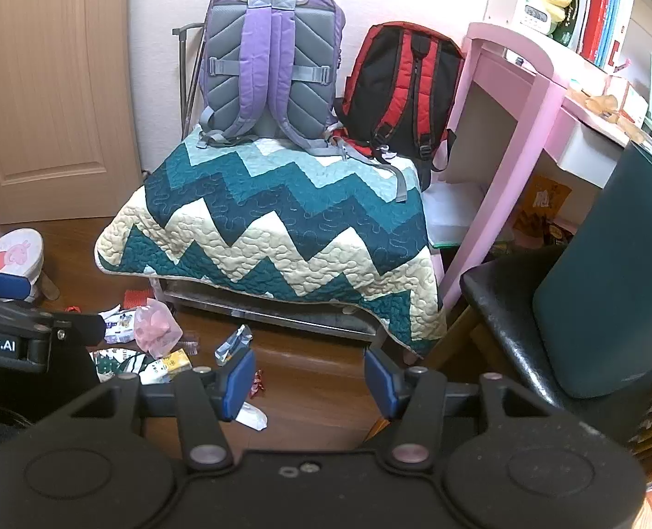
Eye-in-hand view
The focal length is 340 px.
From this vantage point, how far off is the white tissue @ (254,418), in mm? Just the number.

704

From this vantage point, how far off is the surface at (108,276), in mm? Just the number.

928

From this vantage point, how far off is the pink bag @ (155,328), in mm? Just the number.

730

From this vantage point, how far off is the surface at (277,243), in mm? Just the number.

616

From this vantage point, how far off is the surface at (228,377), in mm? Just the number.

96

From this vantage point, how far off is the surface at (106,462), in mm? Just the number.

45

